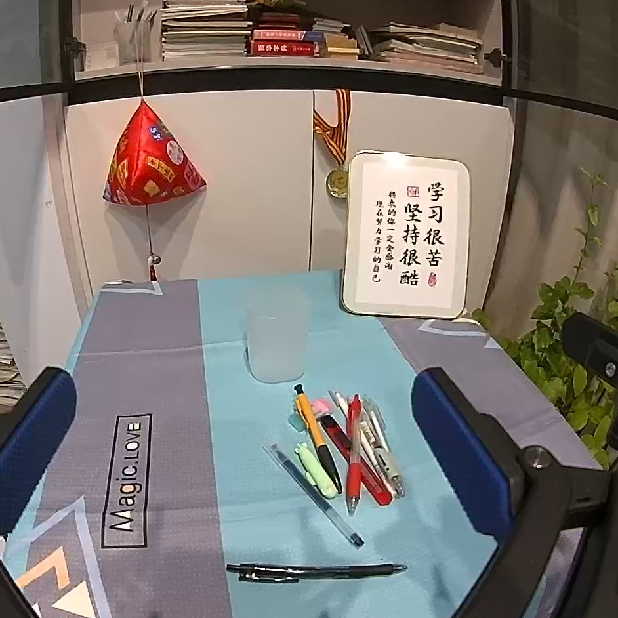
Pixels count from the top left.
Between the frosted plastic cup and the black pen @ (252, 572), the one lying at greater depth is the frosted plastic cup.
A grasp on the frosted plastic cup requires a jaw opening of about 66 millimetres.
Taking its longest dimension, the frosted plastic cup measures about 107 millimetres.
